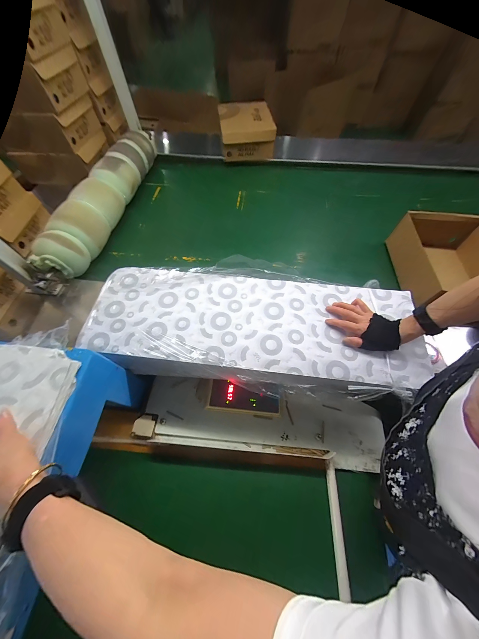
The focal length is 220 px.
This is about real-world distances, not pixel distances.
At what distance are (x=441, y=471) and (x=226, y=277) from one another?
0.504 meters

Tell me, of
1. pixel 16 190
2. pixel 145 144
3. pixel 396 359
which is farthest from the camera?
pixel 145 144

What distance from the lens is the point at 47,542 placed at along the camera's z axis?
0.640 ft

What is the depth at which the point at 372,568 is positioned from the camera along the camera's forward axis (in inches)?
16.46

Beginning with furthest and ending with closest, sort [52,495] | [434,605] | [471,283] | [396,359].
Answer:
[396,359], [471,283], [52,495], [434,605]

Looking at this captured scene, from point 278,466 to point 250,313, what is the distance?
36.8 cm

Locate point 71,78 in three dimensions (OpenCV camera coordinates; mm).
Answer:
(-581, -834, 754)

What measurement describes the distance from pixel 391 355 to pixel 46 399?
63.9cm

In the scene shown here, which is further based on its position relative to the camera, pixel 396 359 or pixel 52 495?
pixel 396 359

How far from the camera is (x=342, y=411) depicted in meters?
0.565

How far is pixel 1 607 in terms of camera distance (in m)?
0.238

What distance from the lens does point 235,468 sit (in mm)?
509

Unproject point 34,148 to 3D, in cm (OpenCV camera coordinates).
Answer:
(-77.0, -64.3, 81.7)

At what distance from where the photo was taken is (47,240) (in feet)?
2.012

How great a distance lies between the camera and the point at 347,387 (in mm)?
450

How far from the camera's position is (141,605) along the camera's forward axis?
15.9 centimetres

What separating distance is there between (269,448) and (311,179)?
3.658ft

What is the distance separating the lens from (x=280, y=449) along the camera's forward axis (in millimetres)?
522

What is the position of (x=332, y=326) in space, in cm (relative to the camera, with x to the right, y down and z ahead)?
(21.6, 1.7, 50.2)

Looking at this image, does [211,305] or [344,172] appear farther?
[344,172]

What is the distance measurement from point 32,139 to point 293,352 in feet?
3.879

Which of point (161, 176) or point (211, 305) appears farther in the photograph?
point (161, 176)

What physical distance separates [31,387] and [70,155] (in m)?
0.921
